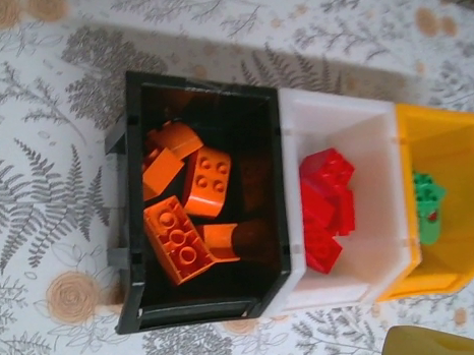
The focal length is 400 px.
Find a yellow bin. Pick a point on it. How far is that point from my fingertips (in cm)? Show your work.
Where the fingertips would meet: pixel (187, 347), depth: about 9.4 cm
Yellow bin: pixel (461, 161), depth: about 39.7 cm
Forward = object depth - fingertip depth = 39.7 - 9.4 = 30.3 cm
Right of the fingertips: about 28.4 cm
Down from the fingertips: about -7.6 cm
Total distance = sqrt(forward^2 + right^2 + down^2) = sqrt(30.3^2 + 28.4^2 + (-7.6)^2) = 42.2 cm
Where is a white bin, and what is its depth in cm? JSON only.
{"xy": [339, 121], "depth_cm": 36.0}
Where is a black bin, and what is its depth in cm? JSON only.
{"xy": [136, 213], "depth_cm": 25.2}
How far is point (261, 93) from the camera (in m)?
0.296
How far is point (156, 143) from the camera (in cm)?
31.9
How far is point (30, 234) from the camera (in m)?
0.301
